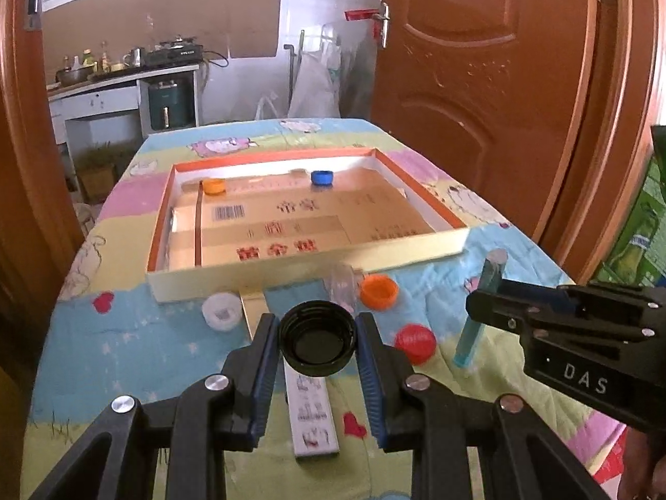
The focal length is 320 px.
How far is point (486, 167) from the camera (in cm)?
69.1
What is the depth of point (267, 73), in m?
1.915
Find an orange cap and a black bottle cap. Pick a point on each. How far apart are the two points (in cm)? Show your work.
Orange cap: at (379, 290), depth ≈ 24.9 cm
Black bottle cap: at (317, 332), depth ≈ 11.7 cm
Offset in the image plane ≈ 5.0 cm
Depth offset = 24.9 - 11.7 = 13.2 cm
Straight-line distance = sqrt(offset in the image plane^2 + depth offset^2) = sqrt(5.0^2 + 13.2^2) = 14.1 cm
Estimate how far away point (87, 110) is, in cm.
127.7
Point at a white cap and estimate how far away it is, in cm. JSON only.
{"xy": [220, 309], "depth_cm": 22.2}
